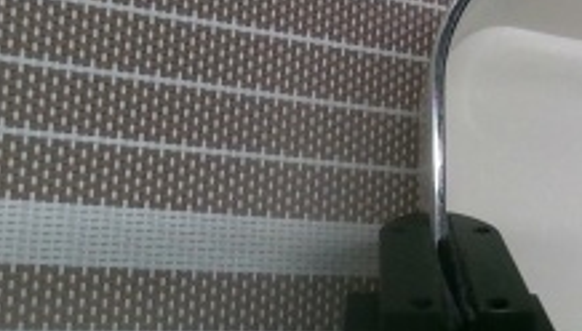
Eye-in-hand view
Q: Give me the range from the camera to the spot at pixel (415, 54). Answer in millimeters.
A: 130 millimeters.
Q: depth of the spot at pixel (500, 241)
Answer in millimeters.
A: 89 millimeters.
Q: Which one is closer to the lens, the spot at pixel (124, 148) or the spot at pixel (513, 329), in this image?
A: The spot at pixel (513, 329).
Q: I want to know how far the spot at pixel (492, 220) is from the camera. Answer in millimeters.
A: 127 millimeters.
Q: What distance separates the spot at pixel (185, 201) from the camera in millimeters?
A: 116 millimeters.
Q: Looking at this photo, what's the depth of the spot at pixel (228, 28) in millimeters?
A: 122 millimeters.
